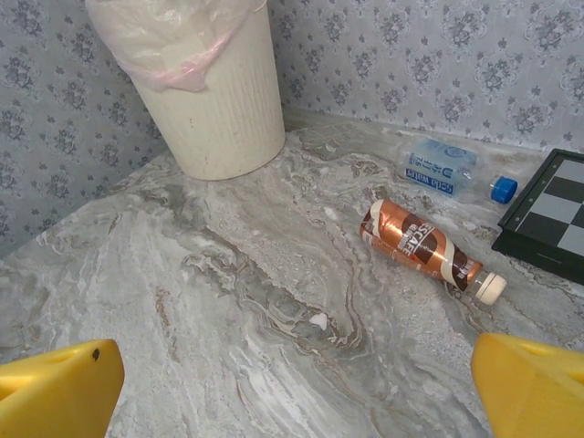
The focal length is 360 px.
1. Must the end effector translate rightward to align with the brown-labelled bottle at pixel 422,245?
yes
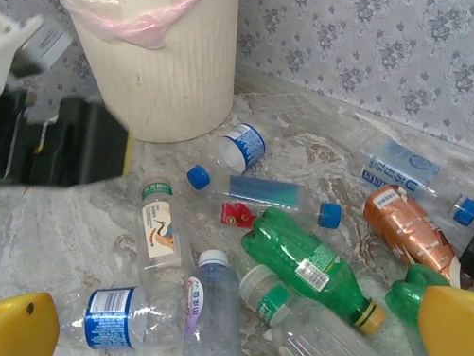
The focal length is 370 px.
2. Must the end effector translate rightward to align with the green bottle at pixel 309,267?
yes
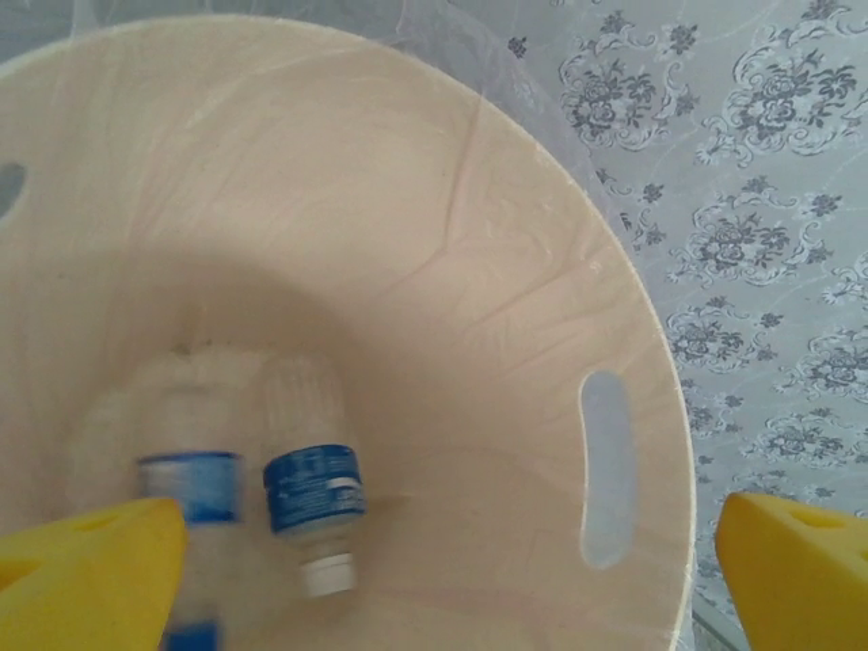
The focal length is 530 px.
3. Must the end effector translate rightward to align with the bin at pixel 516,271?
yes
